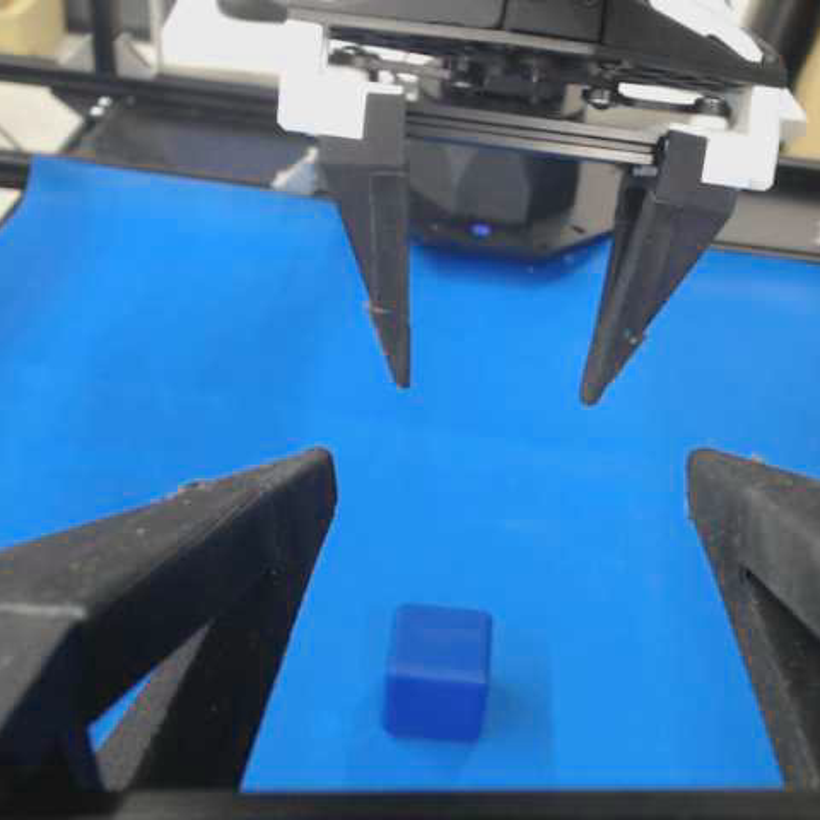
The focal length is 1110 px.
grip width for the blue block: 0.04 m.
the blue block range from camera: 0.43 m.
